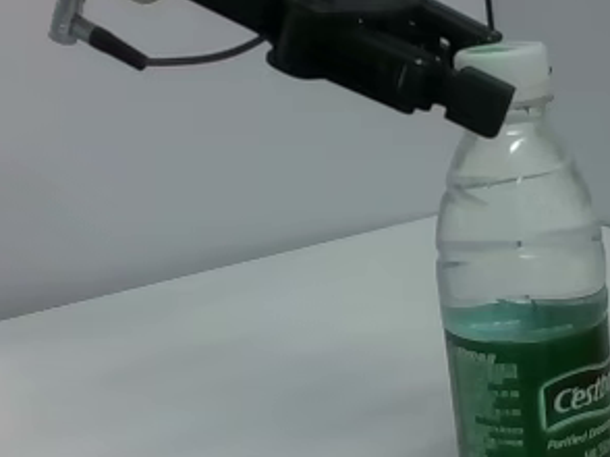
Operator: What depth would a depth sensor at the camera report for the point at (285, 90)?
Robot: 892 mm.
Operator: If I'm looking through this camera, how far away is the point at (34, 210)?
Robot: 862 mm.
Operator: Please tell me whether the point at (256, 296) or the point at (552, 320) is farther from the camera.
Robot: The point at (256, 296).
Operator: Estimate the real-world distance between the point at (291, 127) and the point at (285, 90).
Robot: 27 mm.
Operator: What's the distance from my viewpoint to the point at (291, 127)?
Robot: 899 mm.
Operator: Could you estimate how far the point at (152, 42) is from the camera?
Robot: 859 mm.
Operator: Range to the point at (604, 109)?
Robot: 816 mm.
